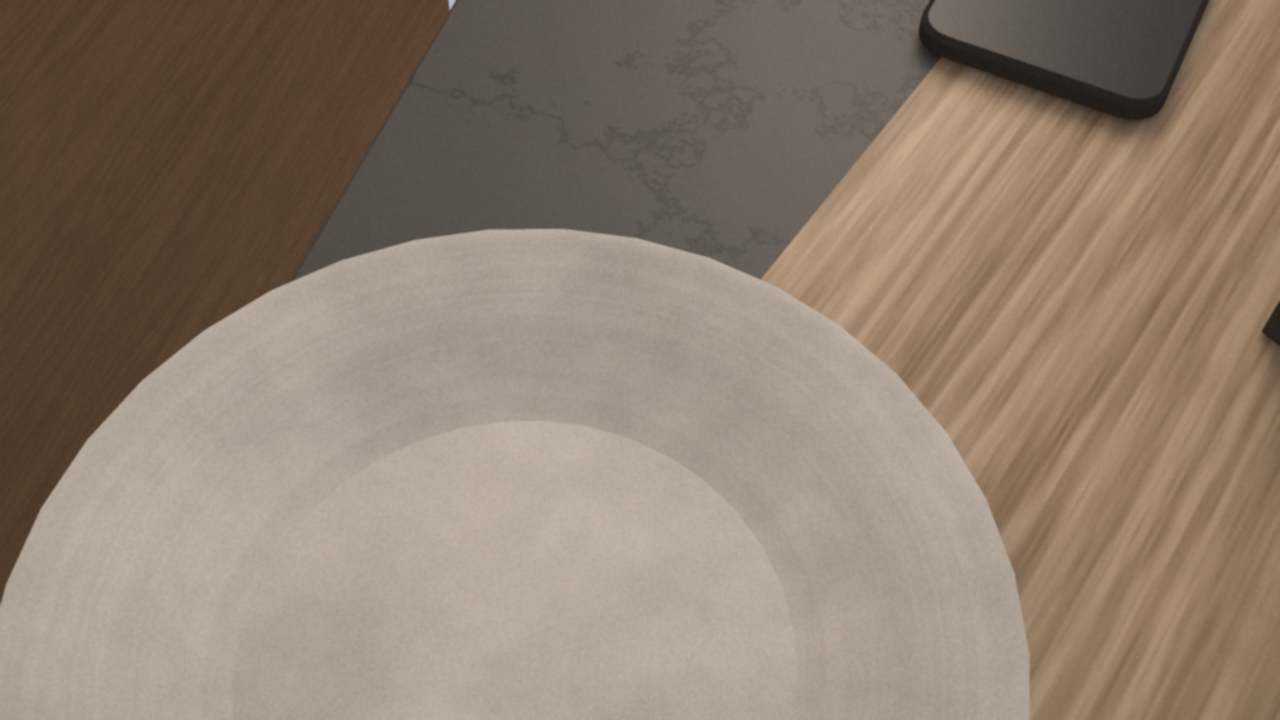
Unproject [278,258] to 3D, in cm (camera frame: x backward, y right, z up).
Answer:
(-87.7, -21.9, 6.1)

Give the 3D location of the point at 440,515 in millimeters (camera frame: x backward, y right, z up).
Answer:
(-348, -48, -37)

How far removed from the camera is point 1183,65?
0.446 m

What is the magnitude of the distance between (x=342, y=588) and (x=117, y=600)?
0.049 m

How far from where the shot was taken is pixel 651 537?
345 millimetres

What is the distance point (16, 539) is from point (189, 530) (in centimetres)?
39.5

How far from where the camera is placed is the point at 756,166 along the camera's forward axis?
0.421 metres

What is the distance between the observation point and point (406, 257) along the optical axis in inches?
14.59

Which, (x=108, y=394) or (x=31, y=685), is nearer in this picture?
(x=31, y=685)

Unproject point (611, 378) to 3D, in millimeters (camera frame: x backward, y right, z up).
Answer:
(-366, -7, -5)

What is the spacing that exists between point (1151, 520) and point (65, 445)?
53.2 centimetres

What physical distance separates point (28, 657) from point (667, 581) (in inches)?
5.52

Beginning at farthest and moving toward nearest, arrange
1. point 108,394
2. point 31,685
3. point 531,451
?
point 108,394 → point 531,451 → point 31,685

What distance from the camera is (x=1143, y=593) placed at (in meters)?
0.341

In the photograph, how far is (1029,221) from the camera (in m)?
0.409

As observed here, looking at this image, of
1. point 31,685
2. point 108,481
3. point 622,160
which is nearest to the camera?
point 31,685

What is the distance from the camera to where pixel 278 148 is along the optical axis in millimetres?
840

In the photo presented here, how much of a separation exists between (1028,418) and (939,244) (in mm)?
60

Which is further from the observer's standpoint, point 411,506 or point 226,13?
point 226,13

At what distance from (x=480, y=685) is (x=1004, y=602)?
117mm

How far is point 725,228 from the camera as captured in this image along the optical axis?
407 millimetres

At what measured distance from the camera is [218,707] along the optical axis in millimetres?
318
